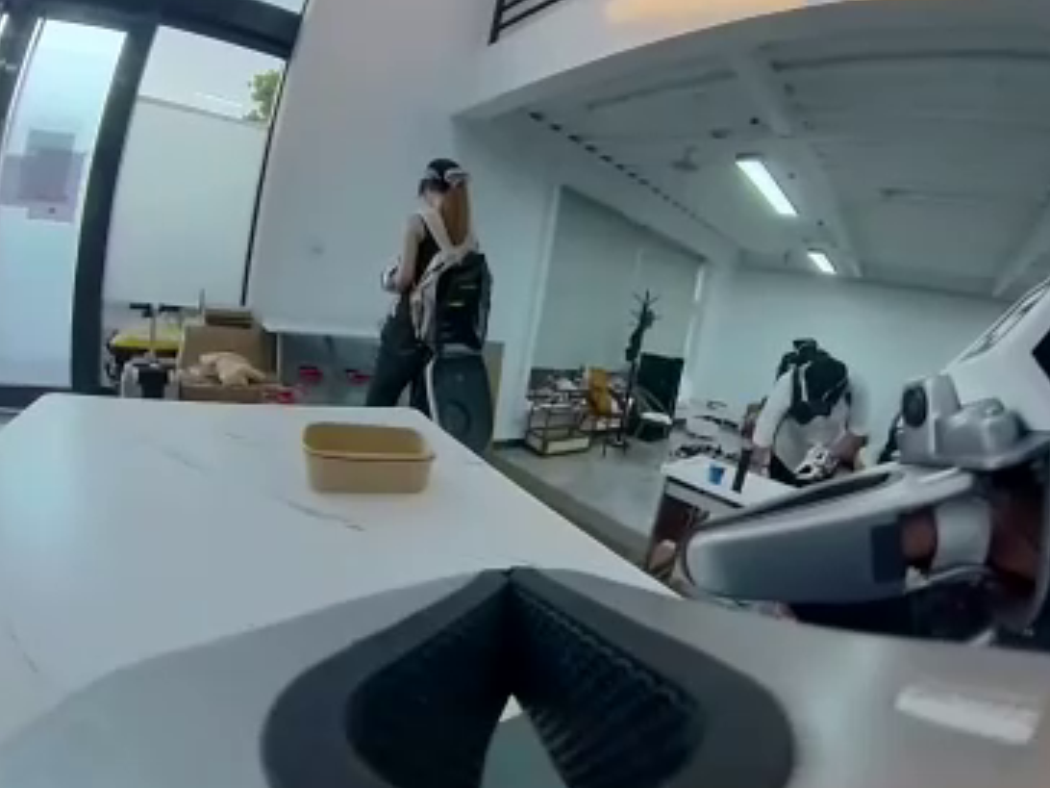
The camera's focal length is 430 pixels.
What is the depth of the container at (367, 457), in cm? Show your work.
Real size ≈ 15.5 cm
Edge pixels: (302, 455), (432, 462)
Size in the image = √((432 − 302)² + (462 − 455)²) = 130 px
Distance from the camera = focal length × real size / size in the image = 430 × 15.5 / 130 = 51.3 cm
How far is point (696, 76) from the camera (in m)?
2.301
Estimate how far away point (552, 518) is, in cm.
53.2
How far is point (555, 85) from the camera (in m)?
2.422
